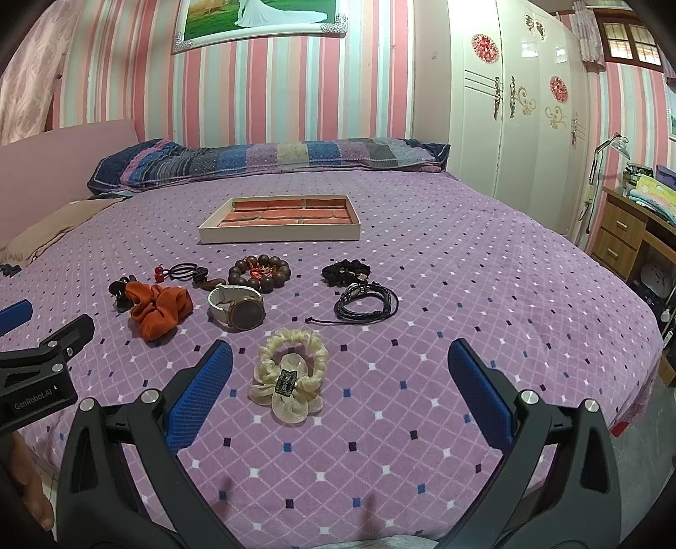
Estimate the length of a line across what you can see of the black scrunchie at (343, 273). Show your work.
Actual span ≈ 7.0 cm
Edges: (323, 277), (370, 268)
Apparent span = sqrt((370 - 323)^2 + (277 - 268)^2) = 48 px
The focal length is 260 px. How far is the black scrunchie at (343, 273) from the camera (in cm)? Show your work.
Depth = focal length * actual span / apparent span = 260 * 7.0 / 48 = 37.9 cm
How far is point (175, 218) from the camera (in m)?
0.672
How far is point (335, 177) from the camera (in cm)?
113.1
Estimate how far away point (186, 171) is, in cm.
117.5
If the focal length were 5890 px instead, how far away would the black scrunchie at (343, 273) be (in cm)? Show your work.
Depth = focal length * actual span / apparent span = 5890 * 7.0 / 48 = 859.0 cm
